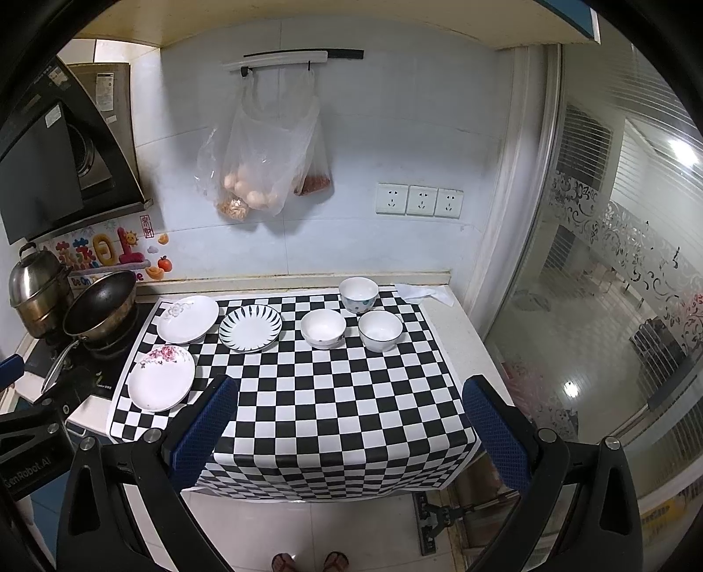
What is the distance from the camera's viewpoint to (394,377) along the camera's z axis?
0.660 m

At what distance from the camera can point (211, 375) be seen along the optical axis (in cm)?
62.0

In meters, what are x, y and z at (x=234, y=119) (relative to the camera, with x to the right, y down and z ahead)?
(-0.298, -0.459, 0.532)

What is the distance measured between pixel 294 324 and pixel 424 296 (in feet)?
1.477

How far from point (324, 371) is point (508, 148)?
81.6 cm

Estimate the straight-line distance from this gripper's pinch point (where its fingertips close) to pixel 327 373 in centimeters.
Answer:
55.5

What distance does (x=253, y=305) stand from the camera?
814mm

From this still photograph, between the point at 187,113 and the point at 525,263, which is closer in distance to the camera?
the point at 187,113

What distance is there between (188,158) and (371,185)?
1.821ft

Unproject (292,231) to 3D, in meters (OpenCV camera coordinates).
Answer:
(-0.182, -0.211, 0.811)

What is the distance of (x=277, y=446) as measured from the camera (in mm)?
498

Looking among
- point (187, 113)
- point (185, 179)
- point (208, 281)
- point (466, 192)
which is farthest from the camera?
point (208, 281)

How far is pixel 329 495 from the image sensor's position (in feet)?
2.141

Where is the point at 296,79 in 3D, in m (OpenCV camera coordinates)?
(-0.139, -0.558, 0.510)

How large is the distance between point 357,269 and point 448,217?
355 mm

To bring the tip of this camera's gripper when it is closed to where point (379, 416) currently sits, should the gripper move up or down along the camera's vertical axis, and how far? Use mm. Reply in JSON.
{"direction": "down", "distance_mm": 226}

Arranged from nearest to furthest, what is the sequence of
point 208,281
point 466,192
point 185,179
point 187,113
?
point 187,113 < point 185,179 < point 466,192 < point 208,281

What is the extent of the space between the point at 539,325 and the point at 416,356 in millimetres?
389

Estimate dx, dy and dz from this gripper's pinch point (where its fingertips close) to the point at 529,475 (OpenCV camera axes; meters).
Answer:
(0.054, 0.018, -0.071)

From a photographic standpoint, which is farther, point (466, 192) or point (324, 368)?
point (466, 192)

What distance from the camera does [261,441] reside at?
503 mm

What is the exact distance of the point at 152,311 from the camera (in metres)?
0.775

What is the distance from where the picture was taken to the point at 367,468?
513 millimetres

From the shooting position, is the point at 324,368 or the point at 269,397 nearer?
the point at 269,397

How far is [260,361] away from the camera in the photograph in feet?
2.212

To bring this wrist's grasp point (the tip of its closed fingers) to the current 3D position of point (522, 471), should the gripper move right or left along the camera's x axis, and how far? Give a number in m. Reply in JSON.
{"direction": "right", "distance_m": 0.054}

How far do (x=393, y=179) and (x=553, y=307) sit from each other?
0.591 metres
